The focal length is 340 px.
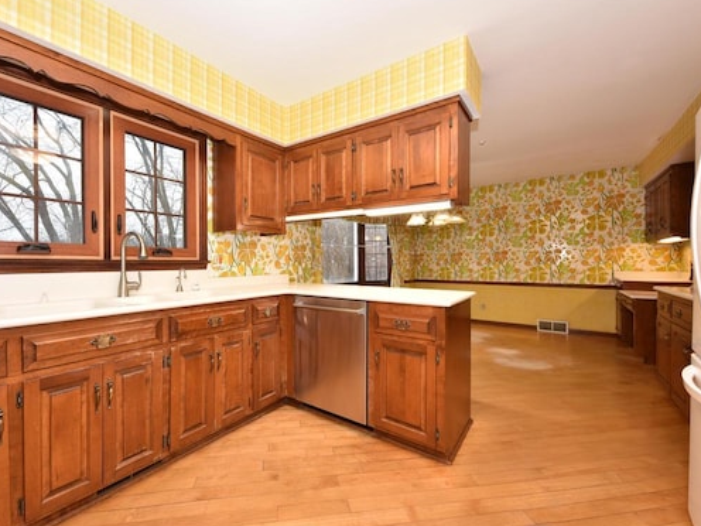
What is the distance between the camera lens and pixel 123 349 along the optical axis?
61.1 inches

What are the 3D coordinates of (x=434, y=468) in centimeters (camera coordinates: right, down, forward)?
(44, 113, 194)

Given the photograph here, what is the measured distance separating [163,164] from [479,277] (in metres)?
5.47

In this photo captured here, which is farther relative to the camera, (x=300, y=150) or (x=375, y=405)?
(x=300, y=150)

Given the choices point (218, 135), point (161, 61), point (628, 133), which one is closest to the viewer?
point (161, 61)

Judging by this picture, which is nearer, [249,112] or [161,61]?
[161,61]

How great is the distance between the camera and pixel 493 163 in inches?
191

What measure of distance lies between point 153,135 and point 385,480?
2.52 metres

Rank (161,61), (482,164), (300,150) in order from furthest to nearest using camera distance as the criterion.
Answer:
(482,164), (300,150), (161,61)

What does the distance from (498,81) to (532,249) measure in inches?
149

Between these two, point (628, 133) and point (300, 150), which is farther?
point (628, 133)

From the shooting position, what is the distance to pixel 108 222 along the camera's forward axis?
6.26ft

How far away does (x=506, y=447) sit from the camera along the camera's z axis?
219cm

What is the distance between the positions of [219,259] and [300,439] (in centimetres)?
144

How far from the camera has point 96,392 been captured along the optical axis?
4.76 ft

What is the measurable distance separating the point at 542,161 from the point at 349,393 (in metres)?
4.25

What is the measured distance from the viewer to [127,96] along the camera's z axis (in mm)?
1844

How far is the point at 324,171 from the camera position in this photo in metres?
2.73

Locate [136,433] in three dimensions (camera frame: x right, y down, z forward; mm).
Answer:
(-1081, 852, 1615)

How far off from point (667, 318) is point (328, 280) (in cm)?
310

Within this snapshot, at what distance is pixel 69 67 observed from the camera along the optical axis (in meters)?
1.59

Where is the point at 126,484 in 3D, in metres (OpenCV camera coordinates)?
(-1.13, 1.11, 1.62)

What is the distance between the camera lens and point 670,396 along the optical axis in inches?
120
